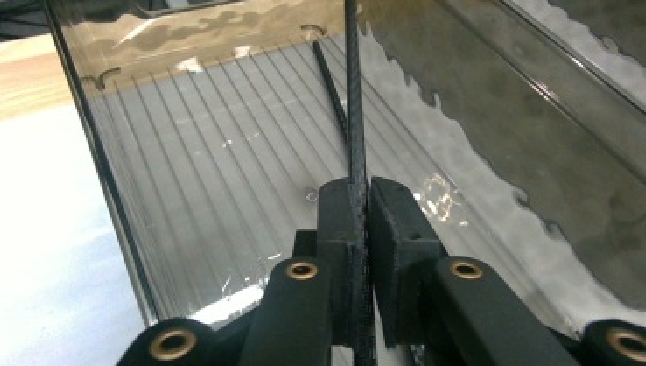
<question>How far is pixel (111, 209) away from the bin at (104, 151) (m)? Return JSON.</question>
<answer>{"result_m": 0.02}</answer>
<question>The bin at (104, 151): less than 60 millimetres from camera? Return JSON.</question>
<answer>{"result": false}</answer>
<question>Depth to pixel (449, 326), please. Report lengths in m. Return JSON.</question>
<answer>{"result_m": 0.06}</answer>
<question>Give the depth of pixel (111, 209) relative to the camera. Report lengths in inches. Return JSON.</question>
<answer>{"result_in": 4}</answer>
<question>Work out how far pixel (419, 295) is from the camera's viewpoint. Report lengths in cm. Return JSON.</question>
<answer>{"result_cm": 8}</answer>
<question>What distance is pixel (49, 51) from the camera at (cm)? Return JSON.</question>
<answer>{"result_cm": 25}</answer>
